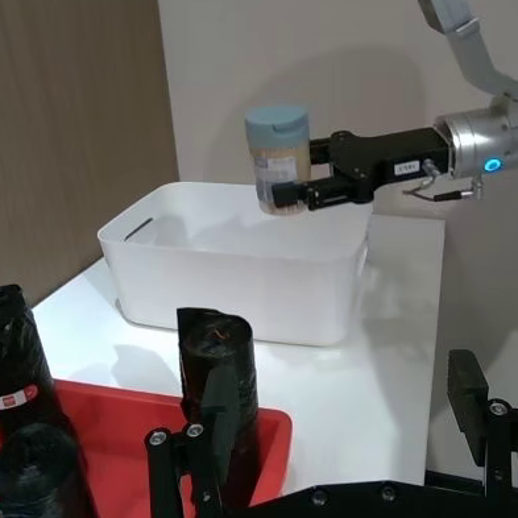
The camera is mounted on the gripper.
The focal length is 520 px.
1. What does the matt grey-blue lid at pixel (273, 127) measure across?
Options: 0.028 m | 0.047 m | 0.010 m | 0.017 m
0.047 m
